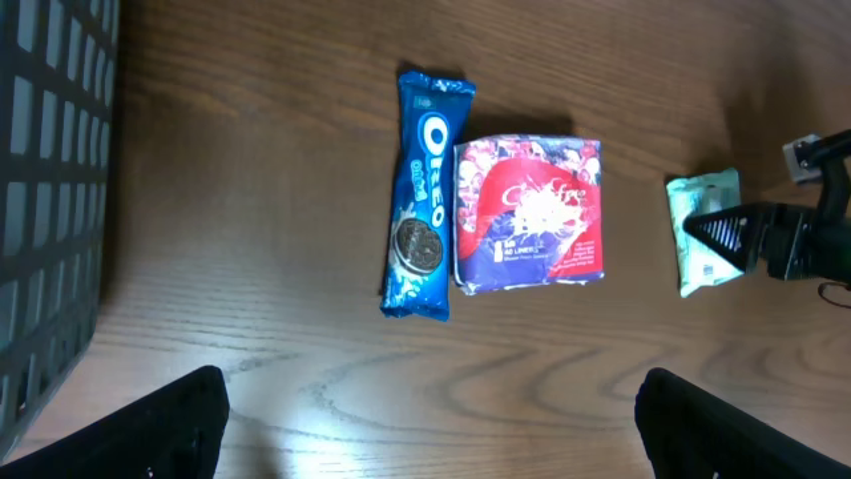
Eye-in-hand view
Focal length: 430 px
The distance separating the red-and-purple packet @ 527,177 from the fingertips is 0.267 m.
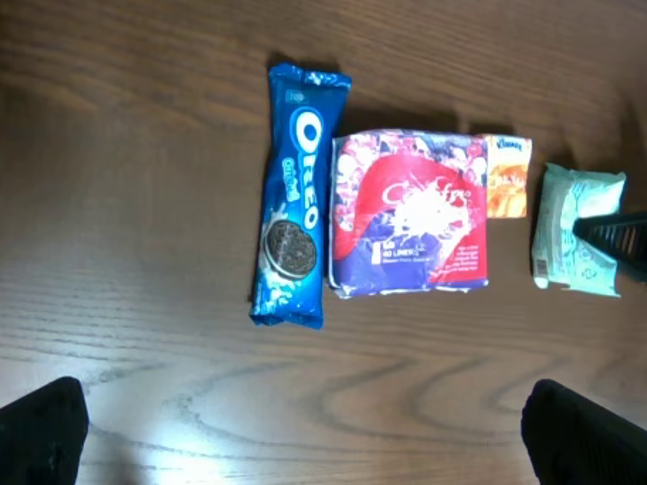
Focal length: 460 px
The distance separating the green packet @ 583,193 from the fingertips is 0.427 m.
